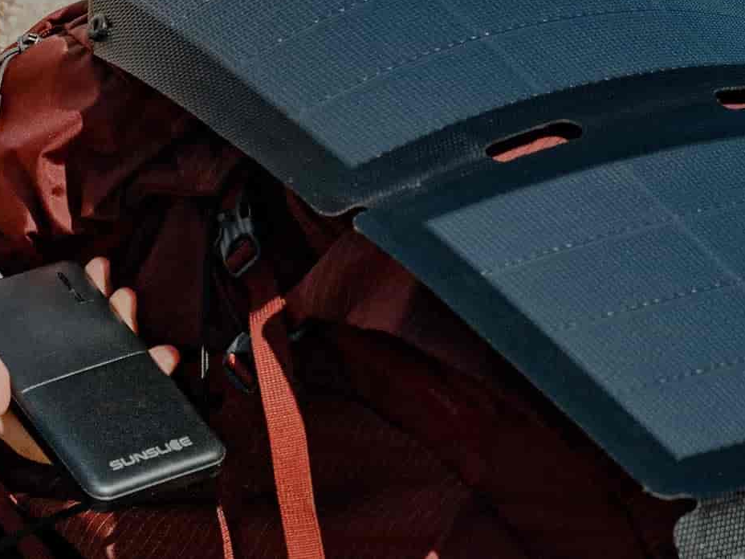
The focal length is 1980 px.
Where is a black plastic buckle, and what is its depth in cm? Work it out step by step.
Position in the image: (238, 238)
Edges: (238, 194), (238, 276)
Apparent size = 276 - 194 = 82 px
Physical size ≈ 3.9 cm
Distance from the camera = focal length × physical size / apparent size = 1980 × 3.9 / 82 = 94.2 cm
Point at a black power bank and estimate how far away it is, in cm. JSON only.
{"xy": [89, 385], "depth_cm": 93.7}
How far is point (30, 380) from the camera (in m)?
0.934
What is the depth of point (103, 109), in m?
1.002
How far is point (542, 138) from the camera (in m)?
0.904
